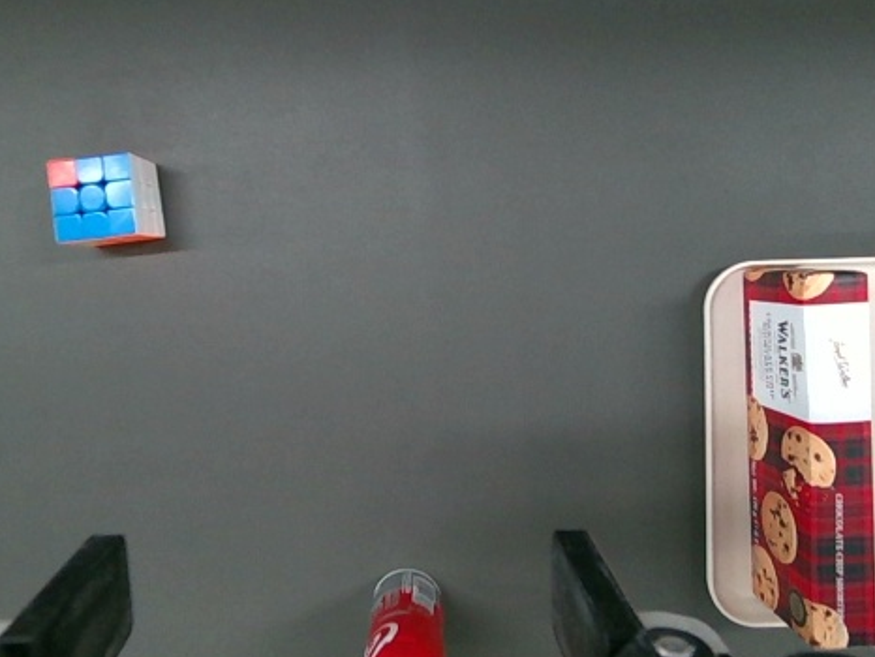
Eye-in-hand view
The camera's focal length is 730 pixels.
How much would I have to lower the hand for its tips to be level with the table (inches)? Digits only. 14.7
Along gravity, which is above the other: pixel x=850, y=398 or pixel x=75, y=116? pixel x=850, y=398
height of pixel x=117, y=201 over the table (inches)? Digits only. 2.1
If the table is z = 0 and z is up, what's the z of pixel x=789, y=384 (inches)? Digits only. 2.4
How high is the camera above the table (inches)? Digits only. 21.0
